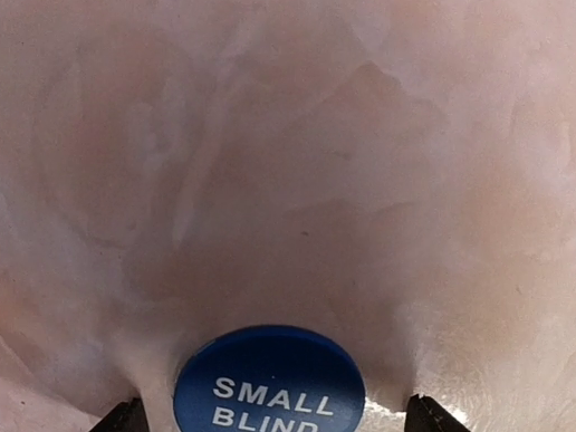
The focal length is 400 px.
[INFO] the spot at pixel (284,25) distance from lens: 3 in.
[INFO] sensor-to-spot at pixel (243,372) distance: 3 in.
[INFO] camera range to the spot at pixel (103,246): 3 in.
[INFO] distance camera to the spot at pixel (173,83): 3 in.
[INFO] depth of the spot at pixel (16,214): 3 in.
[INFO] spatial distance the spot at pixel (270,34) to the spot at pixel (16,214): 3 in.
